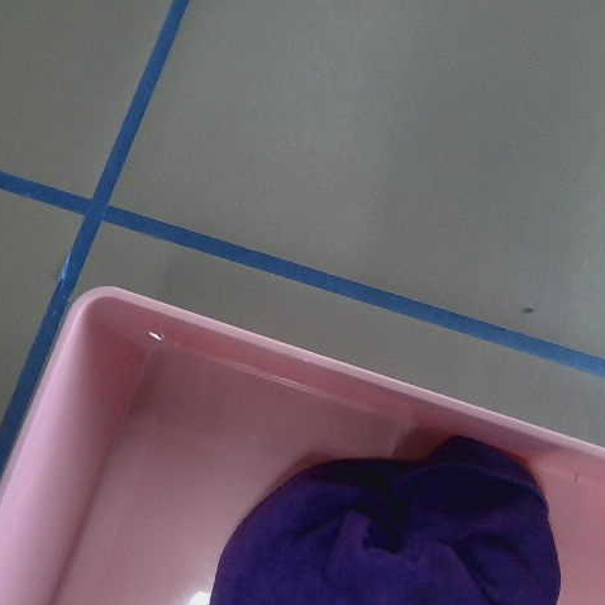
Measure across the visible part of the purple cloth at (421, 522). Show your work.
True size: about 16.1 cm
Endpoints: (242, 522), (547, 522)
Apparent size = 547 - 242 = 305 px
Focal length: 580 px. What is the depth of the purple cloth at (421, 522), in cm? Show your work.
Depth = focal length * true size / apparent size = 580 * 16.1 / 305 = 30.6 cm
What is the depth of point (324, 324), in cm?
34.1
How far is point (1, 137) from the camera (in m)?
0.348
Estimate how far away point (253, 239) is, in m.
0.347
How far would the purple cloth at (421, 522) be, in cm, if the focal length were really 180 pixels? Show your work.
Depth = focal length * true size / apparent size = 180 * 16.1 / 305 = 9.5 cm
